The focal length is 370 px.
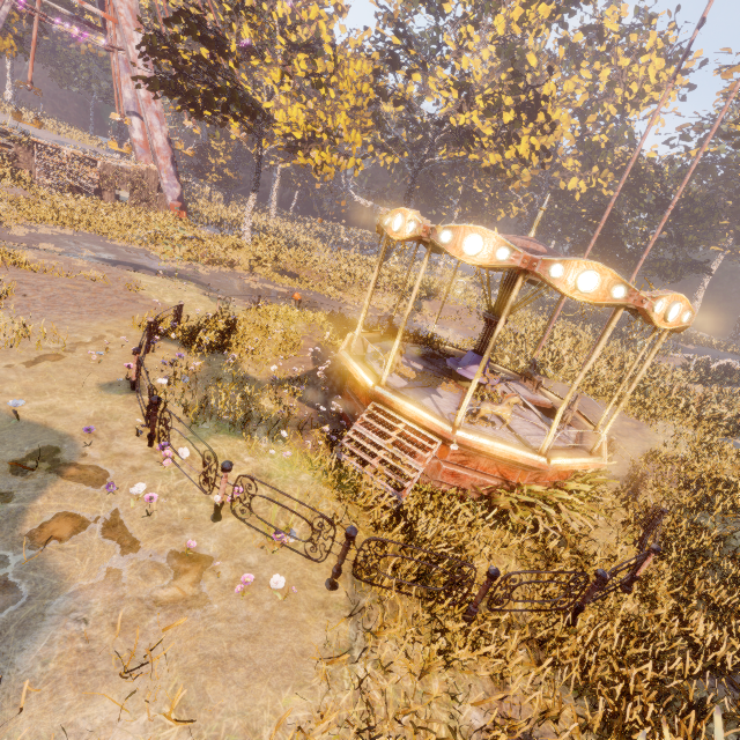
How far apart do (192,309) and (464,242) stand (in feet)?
34.6

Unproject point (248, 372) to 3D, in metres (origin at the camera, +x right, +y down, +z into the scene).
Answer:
(-3.50, 0.08, 10.62)

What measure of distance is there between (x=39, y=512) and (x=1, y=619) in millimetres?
1423

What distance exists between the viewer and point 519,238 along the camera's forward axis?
357 inches

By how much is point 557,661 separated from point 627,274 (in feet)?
160

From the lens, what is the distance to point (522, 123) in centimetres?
2981

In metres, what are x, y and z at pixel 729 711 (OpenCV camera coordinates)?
(4.78, 4.55, 4.93)

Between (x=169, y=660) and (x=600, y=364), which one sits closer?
(x=169, y=660)

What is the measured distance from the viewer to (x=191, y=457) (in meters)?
6.57

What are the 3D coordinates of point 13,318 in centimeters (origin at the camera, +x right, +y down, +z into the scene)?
(-875, -126, 908)

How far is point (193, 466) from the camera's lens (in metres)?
6.38

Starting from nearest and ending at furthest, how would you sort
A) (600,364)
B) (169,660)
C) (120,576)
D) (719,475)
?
(169,660) → (120,576) → (719,475) → (600,364)

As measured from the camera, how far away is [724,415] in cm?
1875

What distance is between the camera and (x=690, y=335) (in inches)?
1897

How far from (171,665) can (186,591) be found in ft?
2.69

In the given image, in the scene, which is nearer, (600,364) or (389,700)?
(389,700)

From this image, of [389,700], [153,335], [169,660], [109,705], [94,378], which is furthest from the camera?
[153,335]

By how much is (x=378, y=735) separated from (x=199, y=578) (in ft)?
8.78

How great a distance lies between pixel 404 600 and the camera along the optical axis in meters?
5.27

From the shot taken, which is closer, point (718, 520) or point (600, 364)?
point (718, 520)

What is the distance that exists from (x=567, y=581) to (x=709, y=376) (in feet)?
98.3

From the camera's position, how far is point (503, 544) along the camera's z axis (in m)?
7.49

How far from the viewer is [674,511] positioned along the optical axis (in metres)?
9.81
